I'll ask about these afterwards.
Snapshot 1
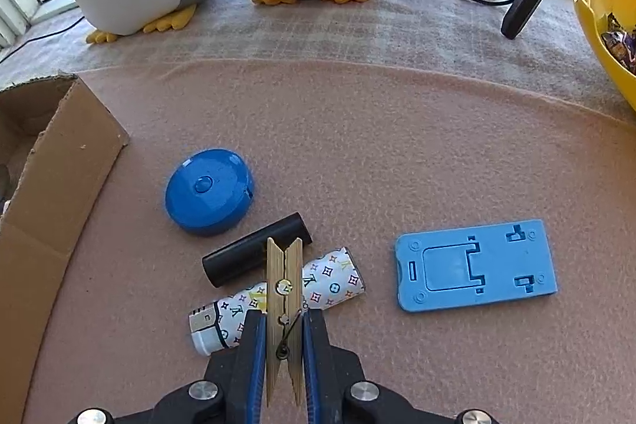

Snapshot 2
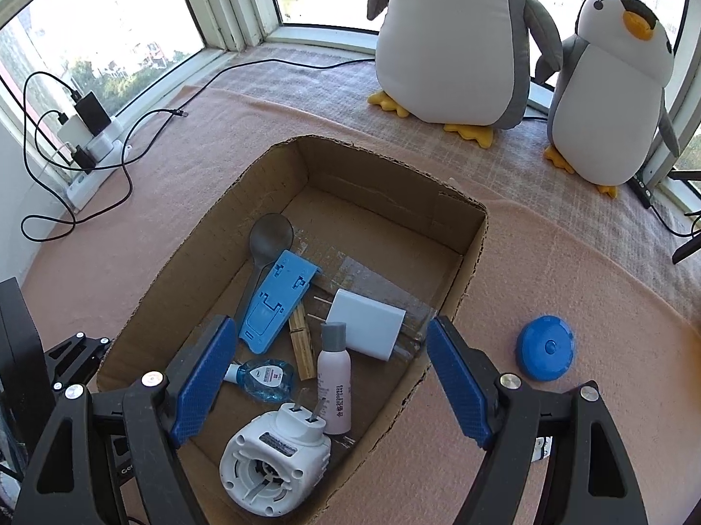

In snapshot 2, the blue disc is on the right.
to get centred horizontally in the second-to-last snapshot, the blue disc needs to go right.
